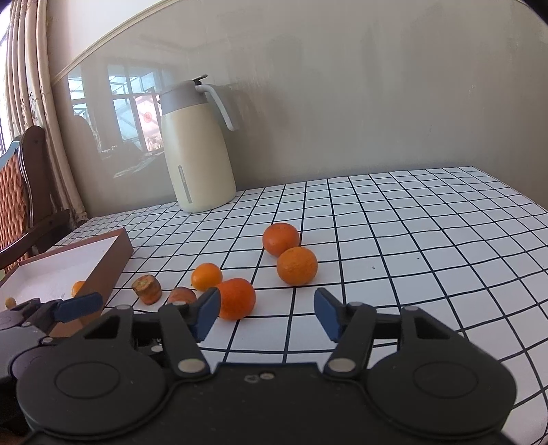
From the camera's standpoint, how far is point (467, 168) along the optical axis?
0.45 metres

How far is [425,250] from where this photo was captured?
0.24 metres

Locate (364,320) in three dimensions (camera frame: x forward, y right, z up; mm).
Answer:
(79, 33, -30)

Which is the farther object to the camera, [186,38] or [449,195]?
[186,38]

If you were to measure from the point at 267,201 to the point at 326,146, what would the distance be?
195mm

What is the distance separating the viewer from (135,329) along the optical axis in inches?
2.98

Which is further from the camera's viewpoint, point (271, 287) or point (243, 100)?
point (243, 100)

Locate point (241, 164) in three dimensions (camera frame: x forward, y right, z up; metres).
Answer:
(0.596, -0.064, 0.162)

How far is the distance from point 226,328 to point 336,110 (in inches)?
19.38

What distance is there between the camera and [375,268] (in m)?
0.24

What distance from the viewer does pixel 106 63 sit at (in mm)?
515

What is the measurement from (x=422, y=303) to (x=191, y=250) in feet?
1.00

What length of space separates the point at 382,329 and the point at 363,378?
0.114 ft

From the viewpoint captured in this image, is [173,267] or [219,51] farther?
[219,51]

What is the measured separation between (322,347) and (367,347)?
12.2 centimetres

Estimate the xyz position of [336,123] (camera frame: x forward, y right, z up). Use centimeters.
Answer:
(51.4, 15.1, 24.0)

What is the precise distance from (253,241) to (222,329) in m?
0.16

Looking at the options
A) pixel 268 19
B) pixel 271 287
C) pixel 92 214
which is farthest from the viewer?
pixel 92 214

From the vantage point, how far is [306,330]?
7.58 inches

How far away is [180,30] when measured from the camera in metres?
0.46

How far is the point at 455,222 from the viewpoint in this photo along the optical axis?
0.909 ft

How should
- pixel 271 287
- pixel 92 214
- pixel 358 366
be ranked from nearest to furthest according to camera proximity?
pixel 358 366, pixel 271 287, pixel 92 214

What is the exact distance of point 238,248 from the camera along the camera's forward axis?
34.3cm
